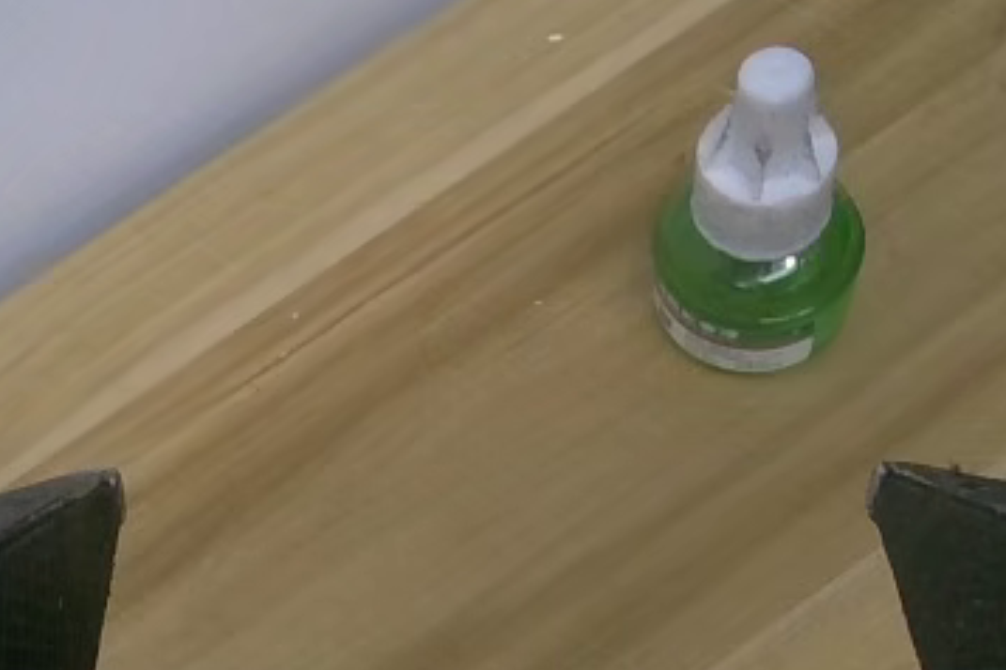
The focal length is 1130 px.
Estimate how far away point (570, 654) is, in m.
0.253
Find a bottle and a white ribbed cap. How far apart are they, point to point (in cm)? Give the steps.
Bottle: at (762, 237), depth ≈ 24.1 cm
White ribbed cap: at (767, 153), depth ≈ 22.7 cm
Difference across the image ≈ 1.5 cm
Depth difference = 24.1 − 22.7 = 1.4 cm
Distance = √(difference across the image² + depth difference²) = √(1.5² + 1.4²) = 2.1 cm
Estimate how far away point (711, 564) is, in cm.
25.3
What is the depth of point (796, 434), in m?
0.260
